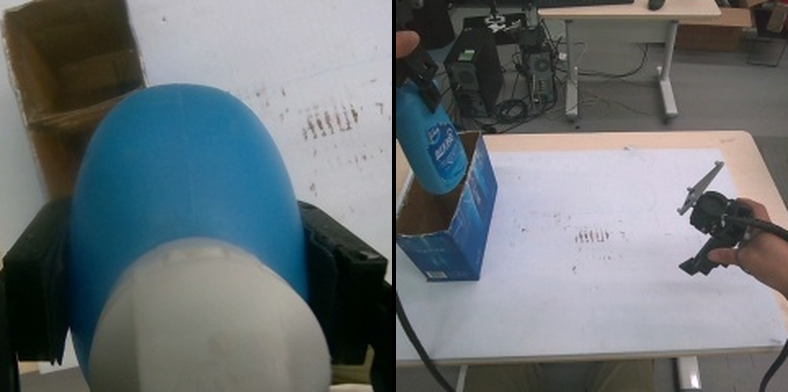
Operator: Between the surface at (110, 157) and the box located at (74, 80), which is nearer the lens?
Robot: The surface at (110, 157)
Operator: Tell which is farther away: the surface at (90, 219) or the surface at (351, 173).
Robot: The surface at (351, 173)
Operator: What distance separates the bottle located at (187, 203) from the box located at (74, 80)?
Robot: Approximately 0.409 metres
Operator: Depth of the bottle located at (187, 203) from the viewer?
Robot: Approximately 0.076 metres
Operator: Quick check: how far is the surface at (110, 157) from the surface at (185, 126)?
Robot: Approximately 0.020 metres
